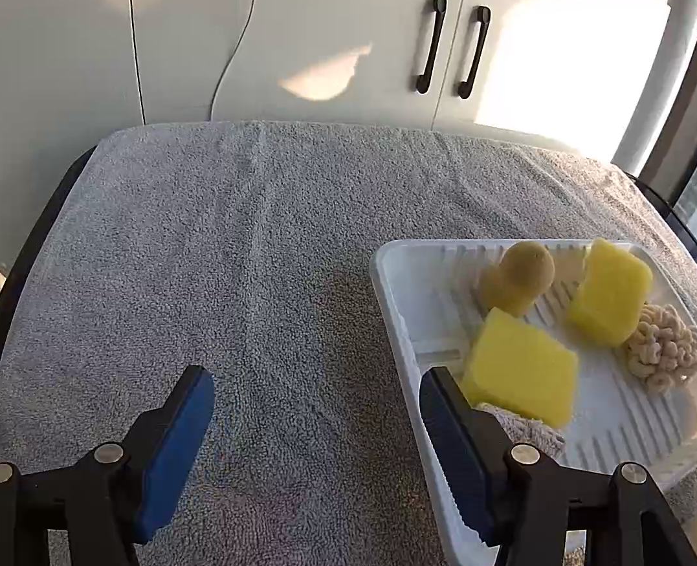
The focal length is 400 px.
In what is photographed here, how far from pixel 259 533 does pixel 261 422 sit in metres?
0.057

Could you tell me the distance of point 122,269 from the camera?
23.4 cm

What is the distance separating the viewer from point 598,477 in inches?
2.79

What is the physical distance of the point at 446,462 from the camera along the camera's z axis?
3.64 inches

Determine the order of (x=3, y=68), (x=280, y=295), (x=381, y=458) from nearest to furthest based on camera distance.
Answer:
(x=381, y=458) → (x=280, y=295) → (x=3, y=68)

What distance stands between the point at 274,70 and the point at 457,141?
0.744 ft

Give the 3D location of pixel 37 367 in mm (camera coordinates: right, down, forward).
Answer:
(-179, 51, 176)

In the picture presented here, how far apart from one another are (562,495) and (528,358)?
0.151 metres

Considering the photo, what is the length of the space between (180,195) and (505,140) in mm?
470

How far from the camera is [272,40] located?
38.5 centimetres

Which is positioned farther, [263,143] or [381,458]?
[263,143]

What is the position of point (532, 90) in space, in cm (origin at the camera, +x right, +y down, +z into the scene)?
(27.0, -27.2, 48.2)

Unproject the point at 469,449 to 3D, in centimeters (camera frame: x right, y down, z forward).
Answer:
(2.8, 3.7, 8.2)

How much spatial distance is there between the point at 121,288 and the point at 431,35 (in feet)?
1.412

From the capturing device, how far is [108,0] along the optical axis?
0.296 m

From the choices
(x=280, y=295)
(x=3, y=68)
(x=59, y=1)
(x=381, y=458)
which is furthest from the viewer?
(x=3, y=68)

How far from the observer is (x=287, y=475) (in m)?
0.169

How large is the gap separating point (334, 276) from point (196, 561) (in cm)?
18.6

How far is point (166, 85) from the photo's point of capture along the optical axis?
398mm

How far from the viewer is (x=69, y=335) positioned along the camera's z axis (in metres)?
0.195

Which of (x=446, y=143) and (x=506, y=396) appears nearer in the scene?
(x=506, y=396)

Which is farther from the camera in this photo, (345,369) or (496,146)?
(496,146)

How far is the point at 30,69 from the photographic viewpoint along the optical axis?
32.1 centimetres
